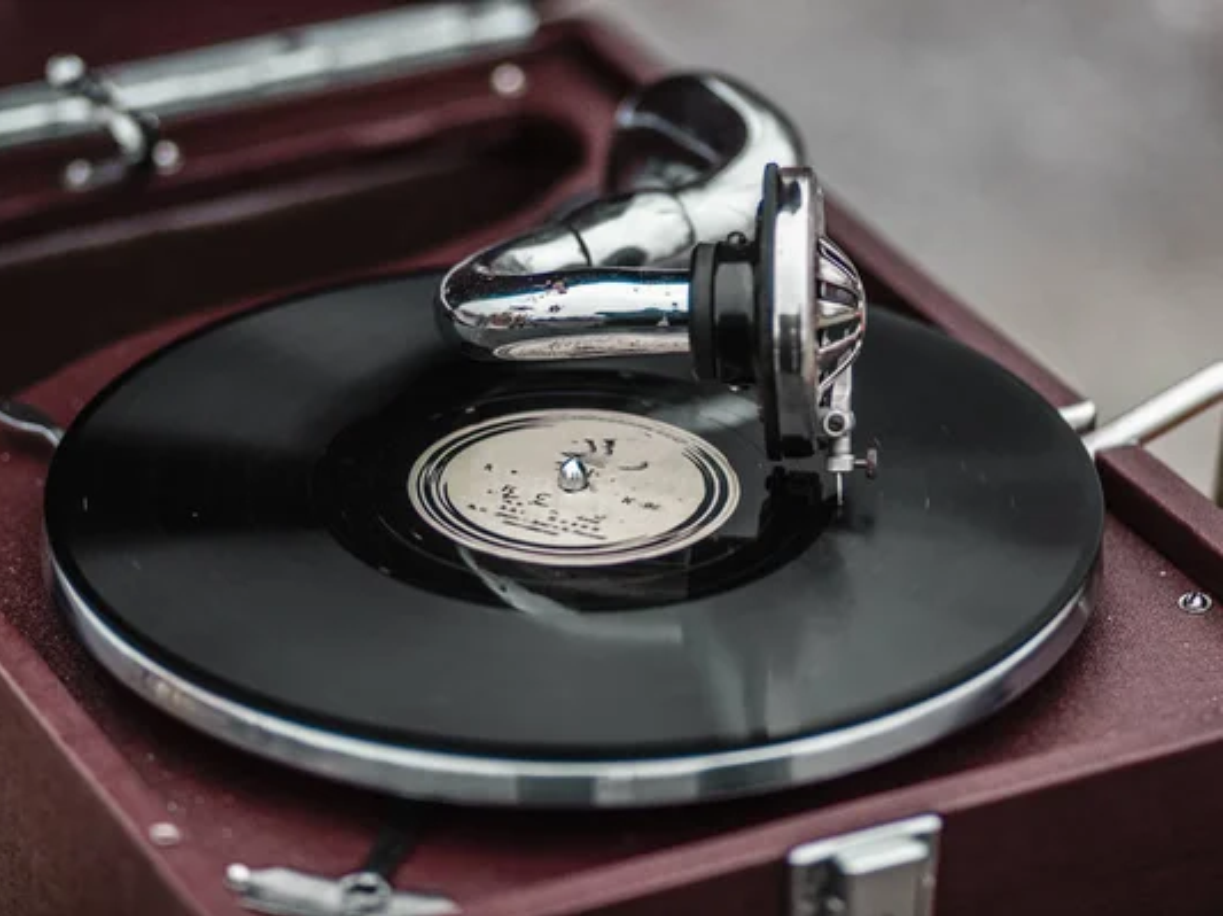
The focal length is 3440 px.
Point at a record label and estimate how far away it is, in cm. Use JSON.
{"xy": [574, 487], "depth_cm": 82.6}
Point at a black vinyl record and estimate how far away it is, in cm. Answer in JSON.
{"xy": [542, 634], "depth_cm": 75.9}
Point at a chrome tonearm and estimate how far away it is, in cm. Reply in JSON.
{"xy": [689, 269], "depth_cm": 77.6}
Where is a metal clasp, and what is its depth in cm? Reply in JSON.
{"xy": [115, 125], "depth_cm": 105.1}
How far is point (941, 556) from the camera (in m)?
0.788
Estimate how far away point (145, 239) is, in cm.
106.3
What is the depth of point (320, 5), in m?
1.152
